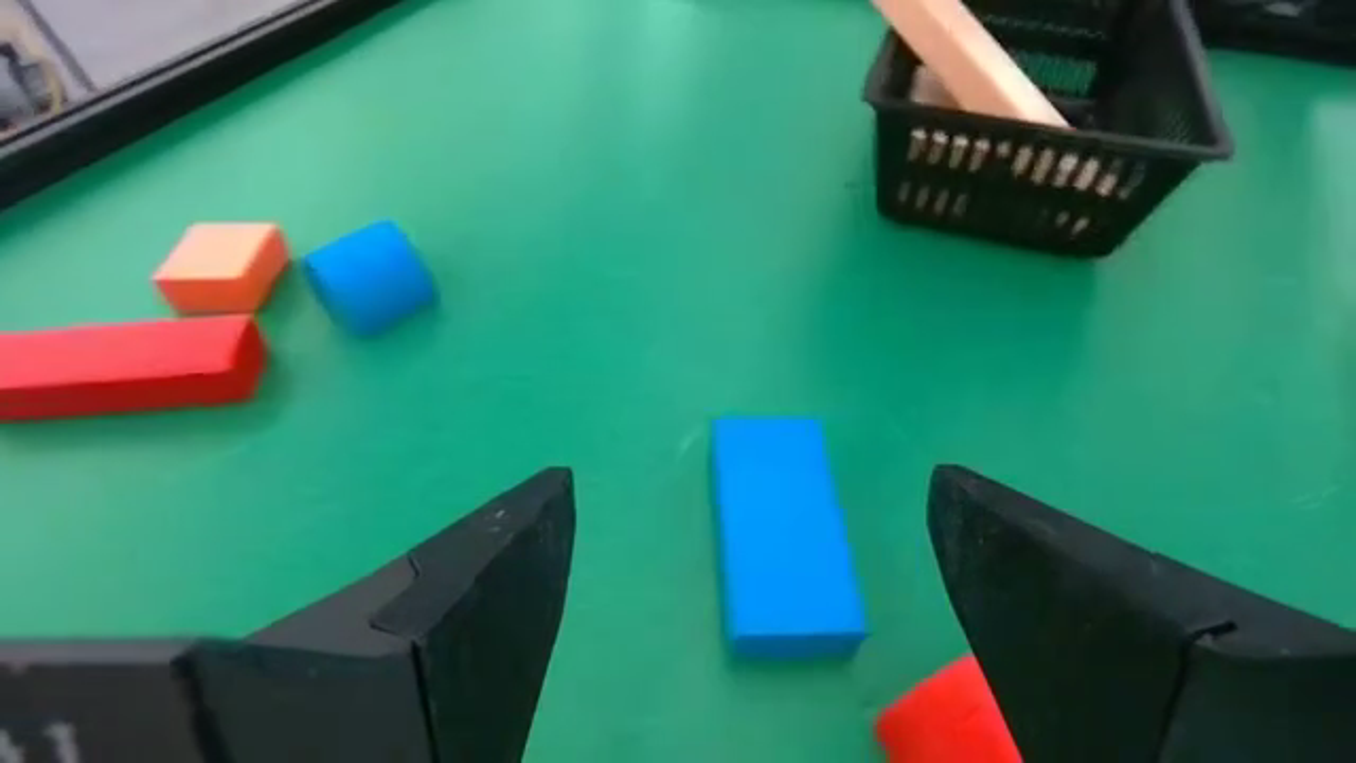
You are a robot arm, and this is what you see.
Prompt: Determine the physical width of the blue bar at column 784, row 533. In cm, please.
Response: To grasp the blue bar at column 784, row 533, the gripper must open about 3 cm.

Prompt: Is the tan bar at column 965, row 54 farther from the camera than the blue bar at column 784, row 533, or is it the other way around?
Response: Comparing the blue bar at column 784, row 533 and the tan bar at column 965, row 54, the more distant object is the tan bar.

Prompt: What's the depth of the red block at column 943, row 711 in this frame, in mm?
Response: The camera is separated from the red block at column 943, row 711 by 134 mm.

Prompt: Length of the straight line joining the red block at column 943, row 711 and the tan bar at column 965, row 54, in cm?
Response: The distance from the red block at column 943, row 711 to the tan bar at column 965, row 54 is 21 cm.

